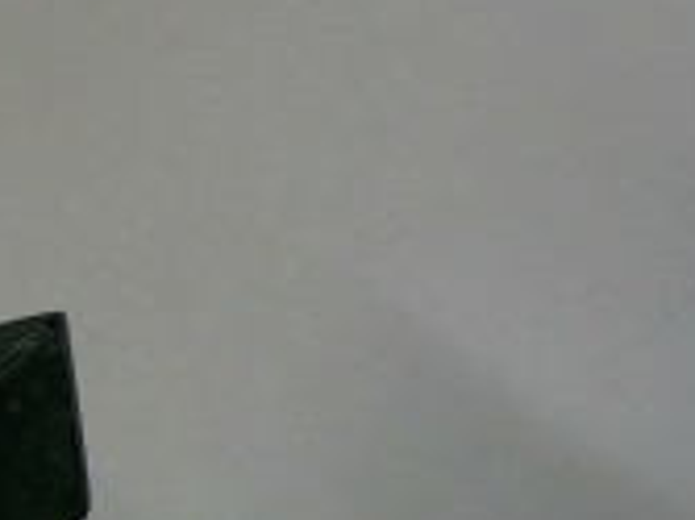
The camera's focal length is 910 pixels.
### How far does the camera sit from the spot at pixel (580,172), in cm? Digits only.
15.8

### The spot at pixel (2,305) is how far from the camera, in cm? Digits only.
18.1

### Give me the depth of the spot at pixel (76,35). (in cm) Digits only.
22.5

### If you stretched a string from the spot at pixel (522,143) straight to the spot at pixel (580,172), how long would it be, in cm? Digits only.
1.3

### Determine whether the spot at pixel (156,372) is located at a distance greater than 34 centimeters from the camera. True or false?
False.

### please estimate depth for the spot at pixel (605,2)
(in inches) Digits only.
7.1

